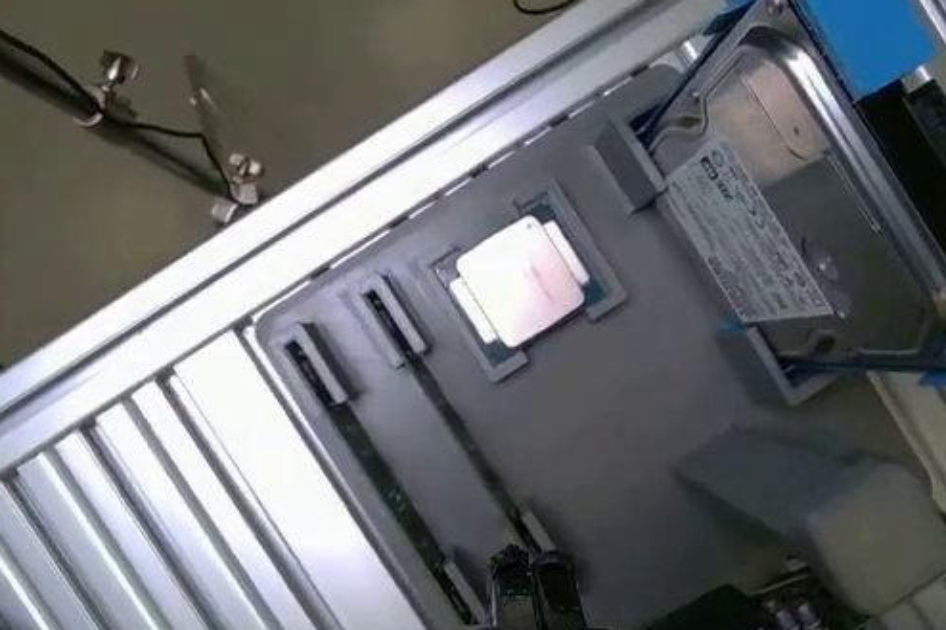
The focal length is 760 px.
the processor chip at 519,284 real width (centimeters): 4.8
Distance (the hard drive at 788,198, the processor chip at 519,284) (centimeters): 11.7
